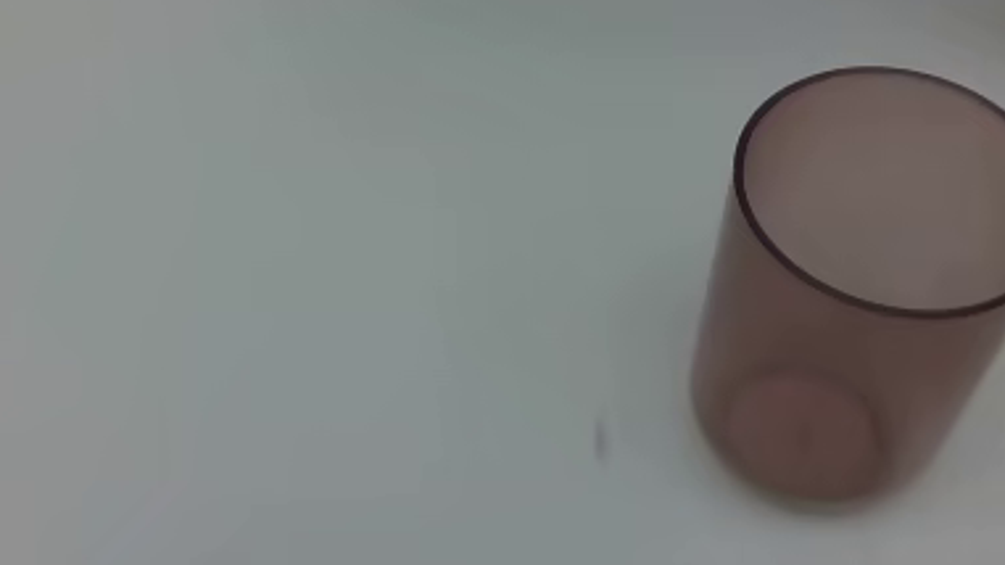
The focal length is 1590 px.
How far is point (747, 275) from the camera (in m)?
0.344
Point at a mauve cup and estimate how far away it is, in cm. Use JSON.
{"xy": [890, 236], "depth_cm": 37.7}
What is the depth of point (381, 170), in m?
0.468
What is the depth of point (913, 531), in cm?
40.1
